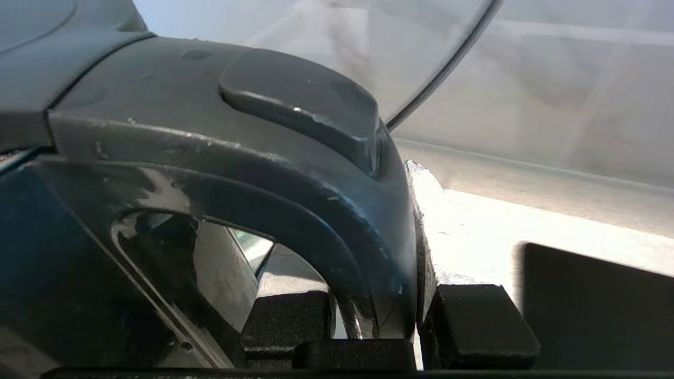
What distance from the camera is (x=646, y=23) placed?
0.828ft

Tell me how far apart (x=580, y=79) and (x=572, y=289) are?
18.2 cm

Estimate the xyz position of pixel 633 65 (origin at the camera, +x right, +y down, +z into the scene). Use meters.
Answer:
(0.239, -0.105, 0.272)

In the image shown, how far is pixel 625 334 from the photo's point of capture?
25.8cm

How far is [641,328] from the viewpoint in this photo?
26.0 cm

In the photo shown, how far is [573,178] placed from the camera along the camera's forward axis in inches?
13.59

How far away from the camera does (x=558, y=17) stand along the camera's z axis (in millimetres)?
269

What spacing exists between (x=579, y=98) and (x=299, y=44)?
0.279 m

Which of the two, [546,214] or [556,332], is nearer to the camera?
[556,332]

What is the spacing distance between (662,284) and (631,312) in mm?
46

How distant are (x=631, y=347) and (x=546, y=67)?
0.769ft

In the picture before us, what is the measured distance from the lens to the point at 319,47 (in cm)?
36.4

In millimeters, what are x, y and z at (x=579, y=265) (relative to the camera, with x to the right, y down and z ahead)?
(217, 65, 302)

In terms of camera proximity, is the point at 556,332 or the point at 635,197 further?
the point at 635,197

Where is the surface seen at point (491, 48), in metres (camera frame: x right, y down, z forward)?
(0.137, -0.131, 0.302)

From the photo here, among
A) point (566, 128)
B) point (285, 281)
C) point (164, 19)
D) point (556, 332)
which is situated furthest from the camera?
point (164, 19)

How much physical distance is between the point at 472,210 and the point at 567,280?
0.343ft

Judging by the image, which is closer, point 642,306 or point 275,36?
point 642,306

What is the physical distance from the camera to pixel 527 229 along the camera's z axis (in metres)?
0.335

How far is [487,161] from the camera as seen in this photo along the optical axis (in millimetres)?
371

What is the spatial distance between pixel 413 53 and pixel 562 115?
0.153 meters

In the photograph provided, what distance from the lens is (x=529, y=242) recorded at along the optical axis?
324 millimetres

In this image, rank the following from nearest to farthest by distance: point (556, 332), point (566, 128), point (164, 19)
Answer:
1. point (556, 332)
2. point (566, 128)
3. point (164, 19)
